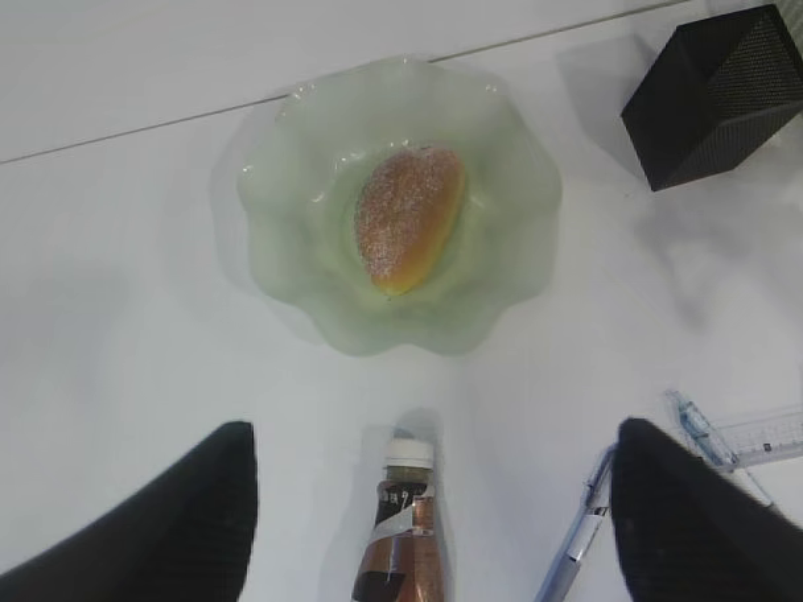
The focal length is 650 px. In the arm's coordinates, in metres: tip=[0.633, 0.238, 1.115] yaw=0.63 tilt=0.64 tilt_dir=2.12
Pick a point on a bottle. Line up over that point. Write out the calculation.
Bottle: pixel (398, 593)
Spot straight below the gripper: (397, 469)
Gap right in the picture ~ 0.002 m
Gap up in the picture ~ -0.068 m
Picture right, in the arm's axes = (cos(yaw), sin(yaw)) = (cos(0.63), sin(0.63)) = (0.808, 0.589)
Picture up, in the arm's axes = (-sin(yaw), cos(yaw)) = (-0.589, 0.808)
Move = gap right * picture right + gap up * picture up = 0.002 * (0.808, 0.589) + (-0.068) * (-0.589, 0.808) = (0.042, -0.054) m
Target = tip + move = (0.633, 0.238) + (0.042, -0.054) = (0.675, 0.184) m
Distance to move = sqrt(0.042**2 + (-0.054)**2) = 0.068 m
Already lined up (within 0.02 m)? 0.068 >= 0.02, so no
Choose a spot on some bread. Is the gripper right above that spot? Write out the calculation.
Bread: pixel (412, 197)
Spot straight below the gripper: (397, 469)
Gap right in the picture ~ 0.005 m
Gap up in the picture ~ 0.172 m
Picture right, in the arm's axes = (cos(yaw), sin(yaw)) = (cos(0.63), sin(0.63)) = (0.808, 0.589)
Picture up, in the arm's axes = (-sin(yaw), cos(yaw)) = (-0.589, 0.808)
Move = gap right * picture right + gap up * picture up = 0.005 * (0.808, 0.589) + 0.172 * (-0.589, 0.808) = (-0.097, 0.142) m
Target = tip + move = (0.633, 0.238) + (-0.097, 0.142) = (0.536, 0.380) m
Distance to move = sqrt((-0.097)**2 + 0.142**2) = 0.172 m
Lined up (within 0.02 m)? 0.172 >= 0.02, so no
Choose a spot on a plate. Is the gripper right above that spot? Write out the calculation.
Plate: pixel (341, 122)
Spot straight below the gripper: (397, 469)
Gap right in the picture ~ -0.047 m
Gap up in the picture ~ 0.243 m
Picture right, in the arm's axes = (cos(yaw), sin(yaw)) = (cos(0.63), sin(0.63)) = (0.808, 0.589)
Picture up, in the arm's axes = (-sin(yaw), cos(yaw)) = (-0.589, 0.808)
Move = gap right * picture right + gap up * picture up = -0.047 * (0.808, 0.589) + 0.243 * (-0.589, 0.808) = (-0.181, 0.169) m
Target = tip + move = (0.633, 0.238) + (-0.181, 0.169) = (0.452, 0.407) m
Distance to move = sqrt((-0.181)**2 + 0.169**2) = 0.248 m
Lined up (within 0.02 m)? 0.248 >= 0.02, so no
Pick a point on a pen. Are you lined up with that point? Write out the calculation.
Pen: pixel (594, 507)
Spot straight below the gripper: (397, 469)
Gap right in the picture ~ 0.135 m
Gap up in the picture ~ -0.023 m
Picture right, in the arm's axes = (cos(yaw), sin(yaw)) = (cos(0.63), sin(0.63)) = (0.808, 0.589)
Picture up, in the arm's axes = (-sin(yaw), cos(yaw)) = (-0.589, 0.808)
Move = gap right * picture right + gap up * picture up = 0.135 * (0.808, 0.589) + (-0.023) * (-0.589, 0.808) = (0.123, 0.061) m
Target = tip + move = (0.633, 0.238) + (0.123, 0.061) = (0.756, 0.299) m
Distance to move = sqrt(0.123**2 + 0.061**2) = 0.137 m
Lined up (within 0.02 m)? 0.137 >= 0.02, so no
